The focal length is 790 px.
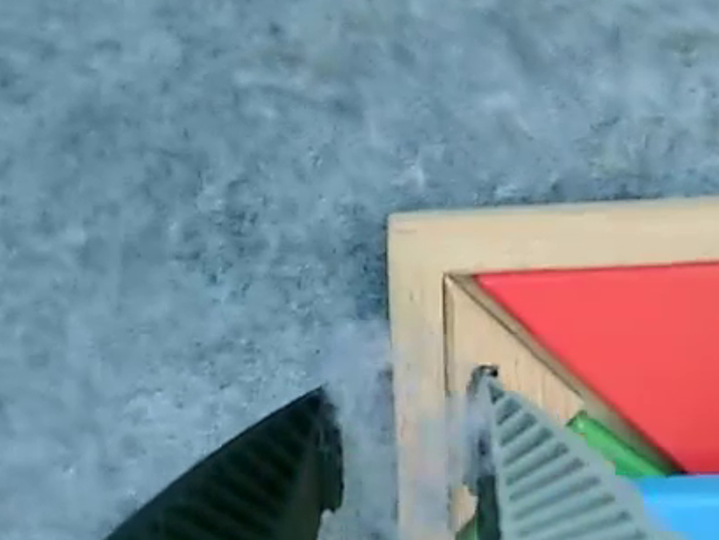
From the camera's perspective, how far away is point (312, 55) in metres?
0.134

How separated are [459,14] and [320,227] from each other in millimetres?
43

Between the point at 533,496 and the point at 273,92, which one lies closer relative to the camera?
the point at 533,496

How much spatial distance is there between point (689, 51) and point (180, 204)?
9.1cm

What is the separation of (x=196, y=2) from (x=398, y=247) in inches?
2.05

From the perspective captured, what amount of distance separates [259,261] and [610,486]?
0.072 m

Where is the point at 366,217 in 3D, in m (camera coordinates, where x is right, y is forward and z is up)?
(0.001, 0.140, 0.009)

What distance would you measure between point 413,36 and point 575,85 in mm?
29

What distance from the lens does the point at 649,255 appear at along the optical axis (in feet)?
0.433

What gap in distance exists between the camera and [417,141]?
0.448ft

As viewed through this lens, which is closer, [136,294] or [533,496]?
[533,496]

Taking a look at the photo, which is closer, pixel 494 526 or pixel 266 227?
pixel 494 526

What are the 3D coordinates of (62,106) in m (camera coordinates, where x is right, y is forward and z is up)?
(-0.050, 0.137, 0.028)

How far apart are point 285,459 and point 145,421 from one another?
0.048 meters

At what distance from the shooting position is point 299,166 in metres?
0.138

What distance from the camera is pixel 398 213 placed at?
0.455ft

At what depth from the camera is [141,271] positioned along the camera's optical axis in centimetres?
14.3

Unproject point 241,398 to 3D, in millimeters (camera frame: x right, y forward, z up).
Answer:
(-22, 148, -24)

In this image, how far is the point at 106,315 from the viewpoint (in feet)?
0.476

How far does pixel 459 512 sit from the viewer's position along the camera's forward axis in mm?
143

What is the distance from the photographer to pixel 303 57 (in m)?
0.134
